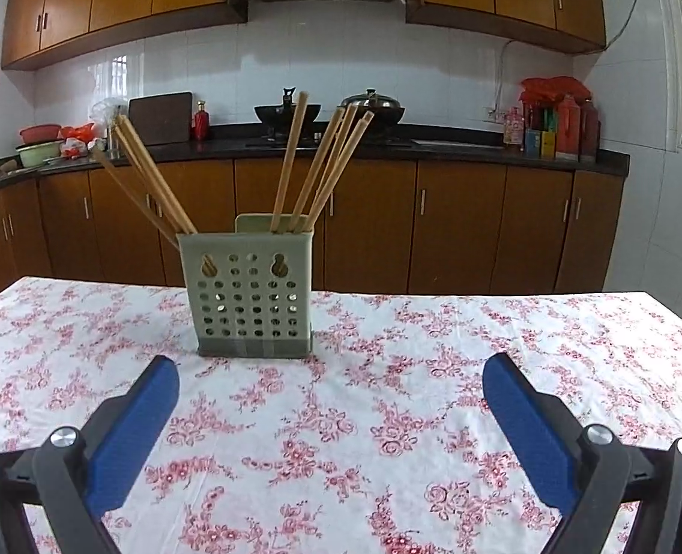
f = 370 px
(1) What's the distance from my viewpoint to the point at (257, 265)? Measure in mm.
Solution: Around 347 millimeters.
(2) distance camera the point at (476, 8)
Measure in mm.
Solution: Around 1335 millimeters.
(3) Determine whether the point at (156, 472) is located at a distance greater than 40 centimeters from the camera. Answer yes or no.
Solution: No.
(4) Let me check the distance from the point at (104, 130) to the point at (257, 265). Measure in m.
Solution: Around 2.137 meters.
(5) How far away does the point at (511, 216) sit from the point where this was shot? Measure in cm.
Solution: Around 154.6 centimeters.
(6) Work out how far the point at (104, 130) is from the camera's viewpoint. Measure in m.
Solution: Around 1.766 meters.
